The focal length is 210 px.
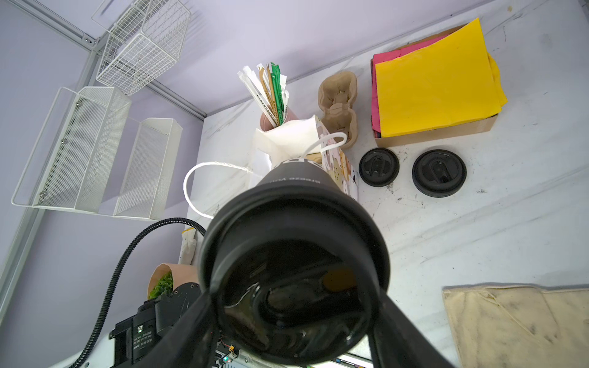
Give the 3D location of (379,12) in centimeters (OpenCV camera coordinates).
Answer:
(22.5, -39.6, 52.6)

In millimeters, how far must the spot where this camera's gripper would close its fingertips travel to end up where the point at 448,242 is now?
426

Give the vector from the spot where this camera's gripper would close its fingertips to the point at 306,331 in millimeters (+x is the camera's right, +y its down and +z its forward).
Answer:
(7, 7, -11)

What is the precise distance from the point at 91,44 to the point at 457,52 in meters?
1.002

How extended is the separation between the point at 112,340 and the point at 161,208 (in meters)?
0.401

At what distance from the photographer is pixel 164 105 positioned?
0.850m

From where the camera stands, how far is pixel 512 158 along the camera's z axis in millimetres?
375

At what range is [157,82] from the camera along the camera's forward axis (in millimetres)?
814

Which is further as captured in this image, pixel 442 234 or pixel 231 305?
pixel 442 234

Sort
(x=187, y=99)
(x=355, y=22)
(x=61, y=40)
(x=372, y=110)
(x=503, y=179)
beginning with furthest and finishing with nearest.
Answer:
(x=187, y=99) > (x=61, y=40) > (x=355, y=22) > (x=372, y=110) > (x=503, y=179)

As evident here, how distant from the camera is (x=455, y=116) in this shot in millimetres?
401

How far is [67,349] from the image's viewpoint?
1.778ft

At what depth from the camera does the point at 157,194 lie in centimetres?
64.7

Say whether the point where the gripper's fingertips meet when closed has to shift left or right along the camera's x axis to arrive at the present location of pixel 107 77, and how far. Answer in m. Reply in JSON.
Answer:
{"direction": "left", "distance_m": 0.486}

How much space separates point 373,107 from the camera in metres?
0.494

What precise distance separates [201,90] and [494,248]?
38.56 inches

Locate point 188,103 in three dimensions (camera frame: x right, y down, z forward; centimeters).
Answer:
(-45.6, -31.0, 91.9)

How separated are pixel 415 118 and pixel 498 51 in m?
0.210

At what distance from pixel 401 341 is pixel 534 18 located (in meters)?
0.669

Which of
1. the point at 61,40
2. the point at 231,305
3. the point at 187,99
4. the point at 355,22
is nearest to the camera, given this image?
the point at 231,305

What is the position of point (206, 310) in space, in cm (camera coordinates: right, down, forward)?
(-3.2, 4.6, 7.8)

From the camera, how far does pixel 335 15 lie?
0.539m

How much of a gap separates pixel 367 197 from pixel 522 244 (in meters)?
0.256

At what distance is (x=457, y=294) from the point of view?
0.358 metres

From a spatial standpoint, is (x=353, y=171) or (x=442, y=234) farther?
(x=353, y=171)

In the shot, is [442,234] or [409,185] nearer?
[442,234]

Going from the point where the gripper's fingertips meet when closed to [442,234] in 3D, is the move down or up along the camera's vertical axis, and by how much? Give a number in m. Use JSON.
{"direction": "down", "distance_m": 0.052}
